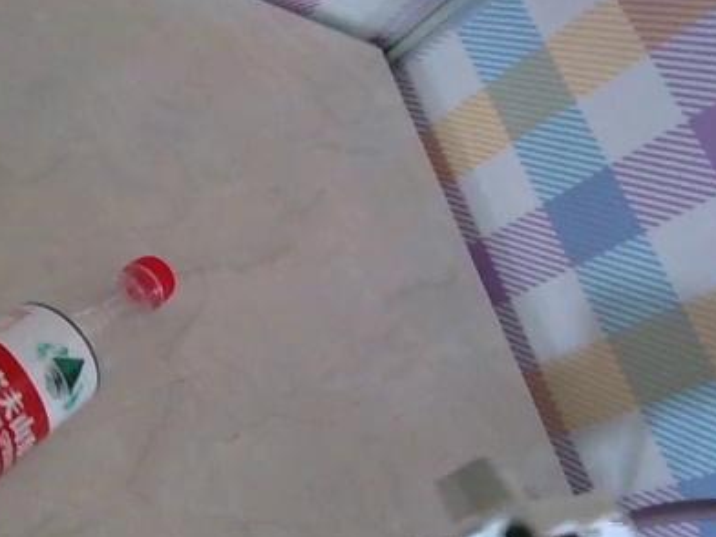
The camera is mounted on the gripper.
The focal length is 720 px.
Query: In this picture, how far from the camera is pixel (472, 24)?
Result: 982 mm
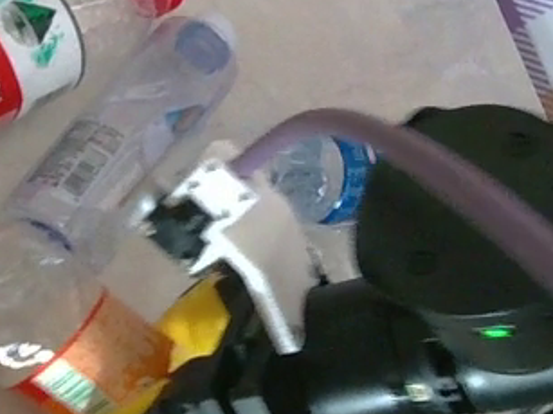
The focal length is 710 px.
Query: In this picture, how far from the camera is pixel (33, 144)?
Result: 352 mm
